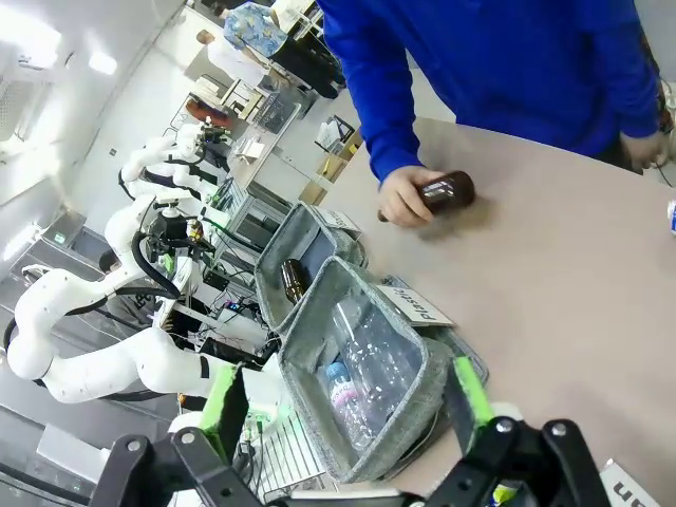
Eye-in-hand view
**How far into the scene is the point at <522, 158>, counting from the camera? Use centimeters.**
52.6

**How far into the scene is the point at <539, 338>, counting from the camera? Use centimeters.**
39.0

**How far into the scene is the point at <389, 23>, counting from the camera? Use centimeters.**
54.8

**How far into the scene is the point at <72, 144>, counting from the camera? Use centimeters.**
372.3

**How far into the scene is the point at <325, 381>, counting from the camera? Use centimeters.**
63.6

